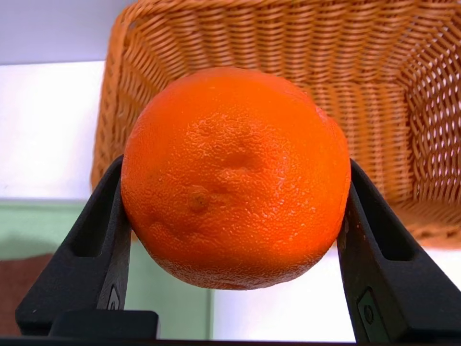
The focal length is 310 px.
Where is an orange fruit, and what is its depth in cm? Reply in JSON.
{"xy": [236, 176], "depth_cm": 7.7}
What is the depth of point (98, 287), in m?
0.071
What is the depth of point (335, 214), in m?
0.085
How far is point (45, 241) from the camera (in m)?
0.309
